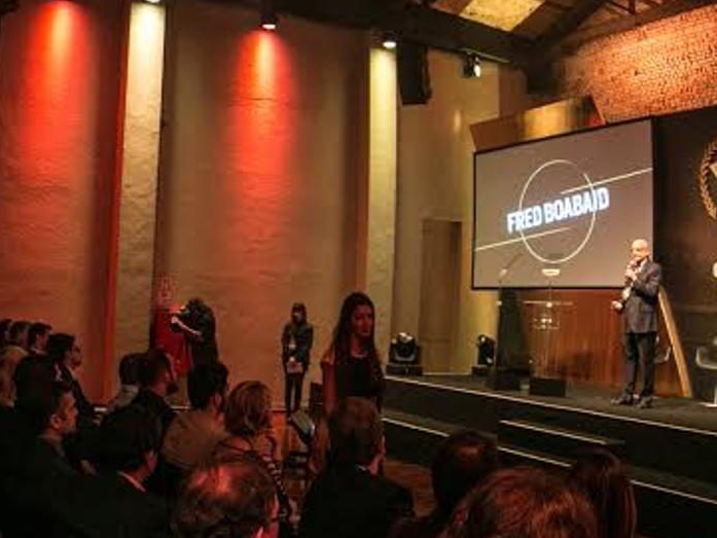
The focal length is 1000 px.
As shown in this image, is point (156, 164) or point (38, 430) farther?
point (156, 164)

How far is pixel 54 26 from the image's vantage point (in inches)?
400

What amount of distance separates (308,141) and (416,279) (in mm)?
2388

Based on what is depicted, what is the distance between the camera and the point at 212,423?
415 centimetres

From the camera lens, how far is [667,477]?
742 cm

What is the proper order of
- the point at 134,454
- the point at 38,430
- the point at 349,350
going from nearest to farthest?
the point at 134,454
the point at 38,430
the point at 349,350

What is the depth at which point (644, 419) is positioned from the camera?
26.7ft

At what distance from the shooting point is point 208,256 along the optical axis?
11.2 meters

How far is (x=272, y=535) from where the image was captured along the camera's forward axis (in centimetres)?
213

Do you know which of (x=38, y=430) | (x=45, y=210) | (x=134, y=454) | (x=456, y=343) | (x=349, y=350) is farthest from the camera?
(x=456, y=343)

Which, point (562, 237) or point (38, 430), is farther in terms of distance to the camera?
point (562, 237)

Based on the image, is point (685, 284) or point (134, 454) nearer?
point (134, 454)

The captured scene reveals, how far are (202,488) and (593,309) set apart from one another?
33.2 ft

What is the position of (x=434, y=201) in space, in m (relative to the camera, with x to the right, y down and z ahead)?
(0.89, -0.85, 13.36)

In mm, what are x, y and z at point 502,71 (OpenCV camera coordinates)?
(1784, -2590, 14132)

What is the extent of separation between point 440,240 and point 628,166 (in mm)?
3228

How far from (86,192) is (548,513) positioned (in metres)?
9.30

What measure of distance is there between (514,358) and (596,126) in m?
2.79

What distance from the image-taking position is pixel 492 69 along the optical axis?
14011 millimetres

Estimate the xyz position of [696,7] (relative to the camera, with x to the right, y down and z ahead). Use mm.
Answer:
(3641, -2902, 12530)

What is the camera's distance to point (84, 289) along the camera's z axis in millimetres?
10348

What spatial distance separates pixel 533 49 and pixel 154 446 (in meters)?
11.9

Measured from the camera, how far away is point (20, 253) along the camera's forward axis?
1000 centimetres
